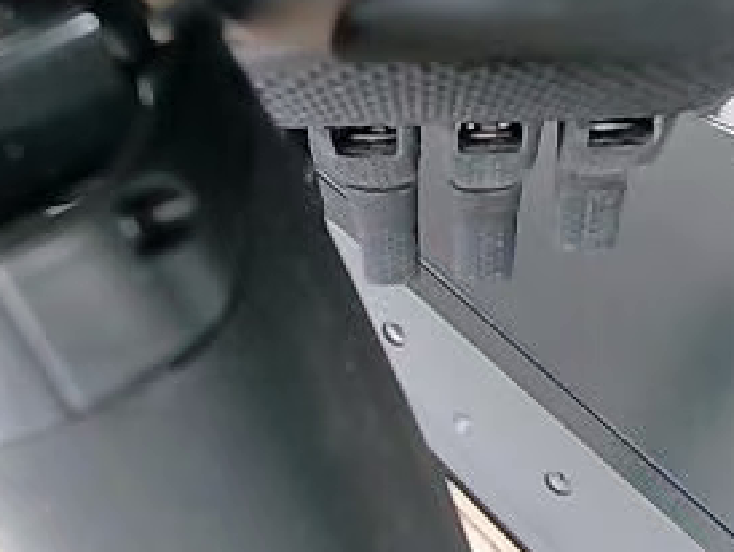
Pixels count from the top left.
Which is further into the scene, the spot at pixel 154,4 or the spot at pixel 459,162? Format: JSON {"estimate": "spot at pixel 459,162"}
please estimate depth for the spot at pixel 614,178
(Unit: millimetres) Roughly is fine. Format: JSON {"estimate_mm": 146}
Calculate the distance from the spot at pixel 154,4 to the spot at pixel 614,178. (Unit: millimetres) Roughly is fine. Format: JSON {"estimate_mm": 104}
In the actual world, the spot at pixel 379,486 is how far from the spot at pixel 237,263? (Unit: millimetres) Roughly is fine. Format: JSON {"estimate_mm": 27}
